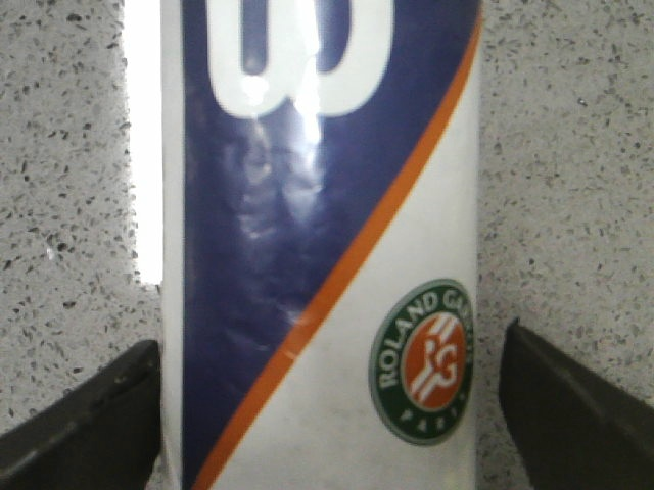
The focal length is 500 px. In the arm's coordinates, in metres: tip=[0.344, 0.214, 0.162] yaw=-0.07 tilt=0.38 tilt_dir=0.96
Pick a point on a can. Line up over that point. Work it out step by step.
Can: pixel (316, 204)
Where the gripper would land: (336, 371)
Offset right in the image ≈ -0.011 m
Offset up in the image ≈ 0.037 m
Image right, in the arm's axes = (cos(yaw), sin(yaw)) = (cos(-0.07), sin(-0.07)) = (0.998, -0.070)
Image up, in the arm's axes = (-sin(yaw), cos(yaw)) = (0.070, 0.998)
Move = offset right * image right + offset up * image up = -0.011 * (0.998, -0.070) + 0.037 * (0.070, 0.998) = (-0.008, 0.038) m
New position = tip + move = (0.344, 0.214) + (-0.008, 0.038) = (0.336, 0.252) m
Distance to move = sqrt((-0.008)^2 + 0.038^2) = 0.039 m
Lined up already (within 0.02 m)? 0.039 >= 0.02, so no
